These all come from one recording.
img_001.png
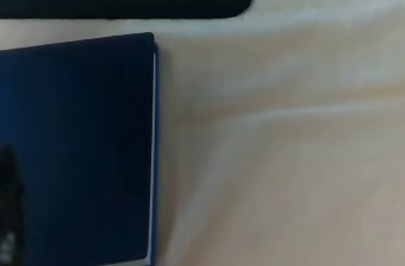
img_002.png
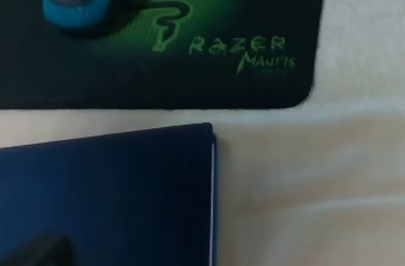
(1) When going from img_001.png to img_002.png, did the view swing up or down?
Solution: Up.
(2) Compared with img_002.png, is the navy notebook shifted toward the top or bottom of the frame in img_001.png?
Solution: Top.
